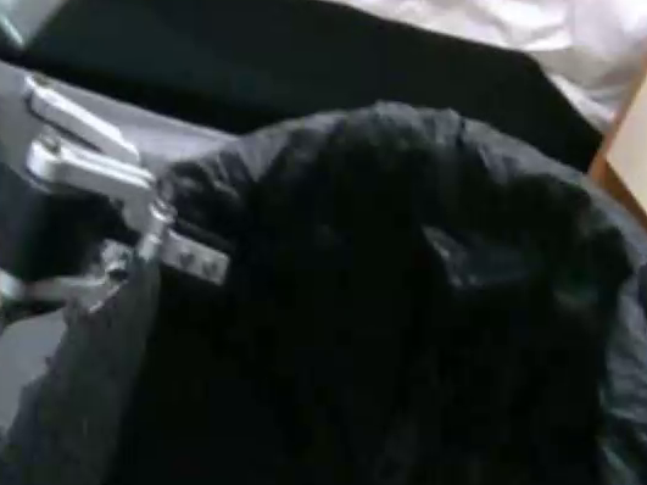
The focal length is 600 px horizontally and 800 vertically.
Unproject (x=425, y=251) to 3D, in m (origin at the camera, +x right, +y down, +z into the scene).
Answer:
(0.044, 0.003, 0.253)

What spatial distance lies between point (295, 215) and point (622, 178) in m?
0.536

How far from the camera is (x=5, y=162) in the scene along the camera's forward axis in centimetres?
19.3

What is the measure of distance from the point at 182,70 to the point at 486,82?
0.331 m

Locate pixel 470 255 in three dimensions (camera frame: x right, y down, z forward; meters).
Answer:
(0.062, 0.004, 0.244)

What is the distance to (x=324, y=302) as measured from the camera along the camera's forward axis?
10.68 inches

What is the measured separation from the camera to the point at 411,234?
0.831 ft

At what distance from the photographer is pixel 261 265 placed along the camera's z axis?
0.861ft

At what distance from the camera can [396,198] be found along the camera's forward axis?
0.817ft

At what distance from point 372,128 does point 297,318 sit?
0.075m

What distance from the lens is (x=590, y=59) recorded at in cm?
69.3

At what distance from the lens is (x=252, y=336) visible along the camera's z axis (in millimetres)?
276

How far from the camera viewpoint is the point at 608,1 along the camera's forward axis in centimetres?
67.5

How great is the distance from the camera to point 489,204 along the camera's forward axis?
0.234 metres

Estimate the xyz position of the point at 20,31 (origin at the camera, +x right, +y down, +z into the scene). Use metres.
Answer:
(-0.098, -0.051, 0.200)

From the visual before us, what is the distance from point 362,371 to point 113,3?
40.7 cm
